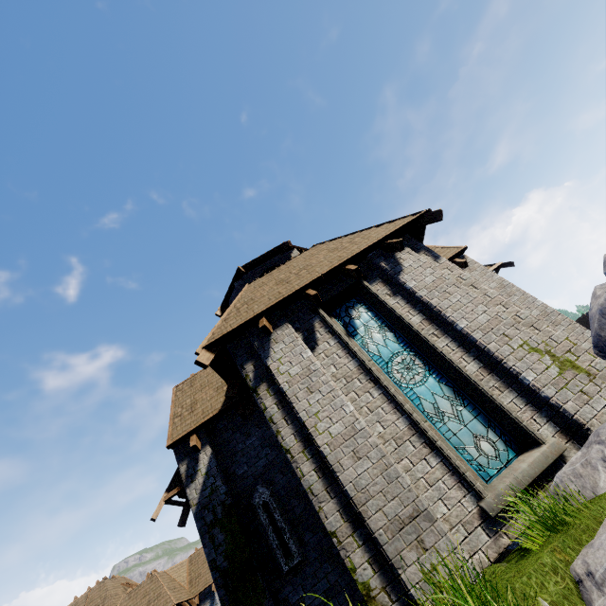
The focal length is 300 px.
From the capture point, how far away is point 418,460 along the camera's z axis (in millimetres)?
5340

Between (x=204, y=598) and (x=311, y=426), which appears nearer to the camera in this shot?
(x=311, y=426)

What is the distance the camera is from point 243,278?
1430cm

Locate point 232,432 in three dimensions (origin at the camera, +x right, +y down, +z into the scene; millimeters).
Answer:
(-2154, 3946, 9250)

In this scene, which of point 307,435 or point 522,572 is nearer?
point 522,572

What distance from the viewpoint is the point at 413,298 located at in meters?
7.39

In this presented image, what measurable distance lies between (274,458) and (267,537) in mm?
1763

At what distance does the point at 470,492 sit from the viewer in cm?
494

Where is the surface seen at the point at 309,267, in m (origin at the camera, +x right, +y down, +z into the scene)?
(0.18, -1.06, 9.02)

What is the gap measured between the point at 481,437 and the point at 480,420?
308 millimetres

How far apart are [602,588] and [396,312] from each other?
16.2 feet

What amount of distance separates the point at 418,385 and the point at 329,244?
5.72 m

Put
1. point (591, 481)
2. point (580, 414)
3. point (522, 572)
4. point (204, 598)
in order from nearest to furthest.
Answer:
point (522, 572) → point (591, 481) → point (580, 414) → point (204, 598)

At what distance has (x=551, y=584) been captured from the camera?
335 centimetres

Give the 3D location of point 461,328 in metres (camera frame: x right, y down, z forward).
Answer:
(3.39, 0.54, 6.48)

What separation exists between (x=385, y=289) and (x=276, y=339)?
3.03 meters

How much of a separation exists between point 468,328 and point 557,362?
158 centimetres

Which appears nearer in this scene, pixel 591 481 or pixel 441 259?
pixel 591 481

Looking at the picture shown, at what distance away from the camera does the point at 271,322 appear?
747 cm

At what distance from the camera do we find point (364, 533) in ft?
15.9

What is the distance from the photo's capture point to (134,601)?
2450 centimetres

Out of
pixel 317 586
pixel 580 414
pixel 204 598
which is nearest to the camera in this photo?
pixel 580 414

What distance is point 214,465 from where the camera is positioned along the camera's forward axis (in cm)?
858
